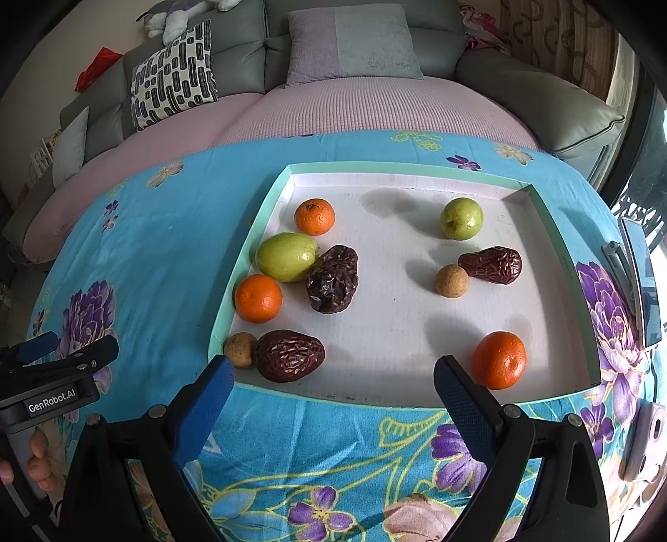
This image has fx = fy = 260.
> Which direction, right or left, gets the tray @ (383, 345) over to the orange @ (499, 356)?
right
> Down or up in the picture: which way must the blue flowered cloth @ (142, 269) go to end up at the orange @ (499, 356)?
down
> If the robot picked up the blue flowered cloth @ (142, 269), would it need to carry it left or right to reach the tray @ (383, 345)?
right
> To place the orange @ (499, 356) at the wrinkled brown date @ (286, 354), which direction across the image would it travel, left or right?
left
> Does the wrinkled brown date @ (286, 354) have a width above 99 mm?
no
